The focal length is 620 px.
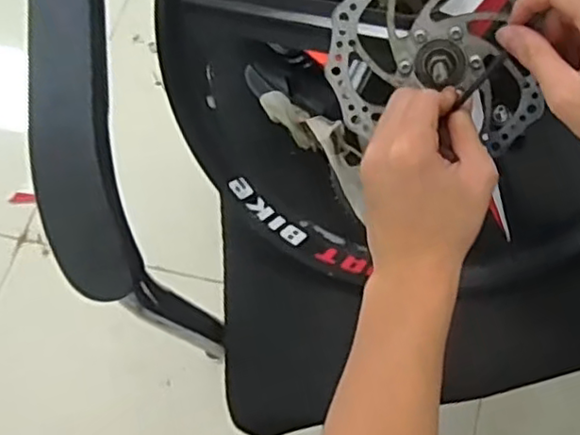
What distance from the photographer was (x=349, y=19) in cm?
40.8

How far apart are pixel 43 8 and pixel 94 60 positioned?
0.173ft

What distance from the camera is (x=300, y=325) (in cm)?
59.2

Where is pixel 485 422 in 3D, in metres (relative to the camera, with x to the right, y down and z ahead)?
(0.289, 0.299, 0.916)

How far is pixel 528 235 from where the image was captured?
50.6cm

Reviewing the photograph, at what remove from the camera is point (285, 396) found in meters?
0.584

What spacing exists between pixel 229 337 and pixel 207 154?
0.565 feet

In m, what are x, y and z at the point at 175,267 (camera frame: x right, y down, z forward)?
(-0.177, 0.077, 1.157)

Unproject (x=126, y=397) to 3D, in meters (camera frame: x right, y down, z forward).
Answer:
(-0.230, 0.266, 1.094)

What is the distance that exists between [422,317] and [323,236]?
20.3 centimetres

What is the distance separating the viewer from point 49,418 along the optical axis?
1.123 metres

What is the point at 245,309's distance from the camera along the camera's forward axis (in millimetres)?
596

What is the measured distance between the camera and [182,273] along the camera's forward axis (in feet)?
3.678

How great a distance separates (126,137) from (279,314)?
58.2 cm

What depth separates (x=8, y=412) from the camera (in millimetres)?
1158

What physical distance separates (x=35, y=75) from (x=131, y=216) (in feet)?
2.212

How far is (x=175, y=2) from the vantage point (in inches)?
18.68

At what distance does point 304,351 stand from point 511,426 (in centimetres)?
47.5
